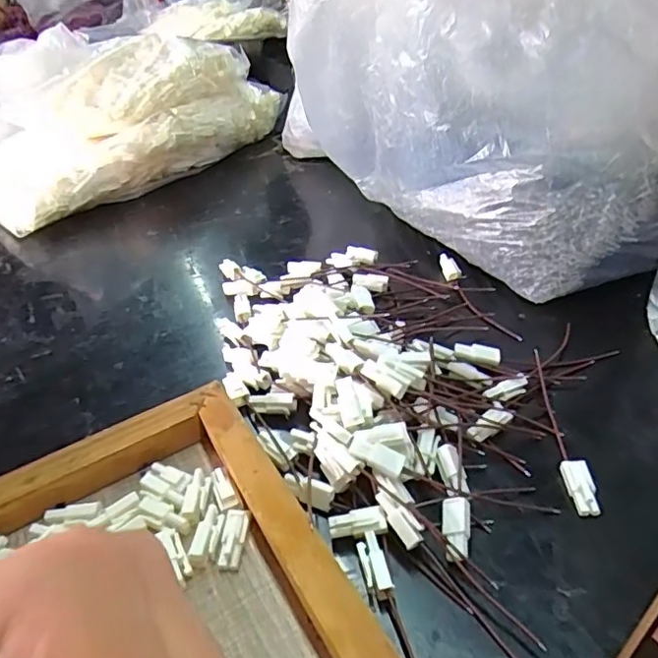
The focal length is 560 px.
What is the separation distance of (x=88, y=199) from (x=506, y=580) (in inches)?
20.01

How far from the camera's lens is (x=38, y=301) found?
444 millimetres

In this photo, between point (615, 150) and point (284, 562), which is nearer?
point (284, 562)

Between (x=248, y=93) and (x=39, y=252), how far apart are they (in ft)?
1.024

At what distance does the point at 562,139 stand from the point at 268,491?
0.267 metres

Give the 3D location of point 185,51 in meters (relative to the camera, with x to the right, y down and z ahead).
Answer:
(-0.166, -0.321, 0.627)

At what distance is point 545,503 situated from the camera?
0.269m

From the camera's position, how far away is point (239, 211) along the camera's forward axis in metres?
0.544

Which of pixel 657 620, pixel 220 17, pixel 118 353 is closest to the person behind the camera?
pixel 657 620

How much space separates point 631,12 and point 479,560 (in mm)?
321

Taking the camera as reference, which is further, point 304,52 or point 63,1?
point 63,1

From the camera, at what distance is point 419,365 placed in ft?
1.024

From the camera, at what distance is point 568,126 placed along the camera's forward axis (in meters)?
0.337

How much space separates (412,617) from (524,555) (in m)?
0.056

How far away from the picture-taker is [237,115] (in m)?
0.635

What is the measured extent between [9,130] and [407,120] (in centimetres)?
56.6

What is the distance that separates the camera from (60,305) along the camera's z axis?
17.24 inches

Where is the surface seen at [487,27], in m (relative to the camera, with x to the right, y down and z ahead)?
(0.090, -0.173, 0.313)

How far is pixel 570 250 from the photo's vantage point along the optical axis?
360mm

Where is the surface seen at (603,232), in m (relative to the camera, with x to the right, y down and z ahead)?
(0.171, -0.061, 0.353)

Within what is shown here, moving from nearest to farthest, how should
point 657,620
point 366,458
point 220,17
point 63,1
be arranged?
point 657,620, point 366,458, point 220,17, point 63,1

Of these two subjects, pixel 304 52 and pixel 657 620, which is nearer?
pixel 657 620

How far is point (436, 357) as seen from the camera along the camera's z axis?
1.084 ft
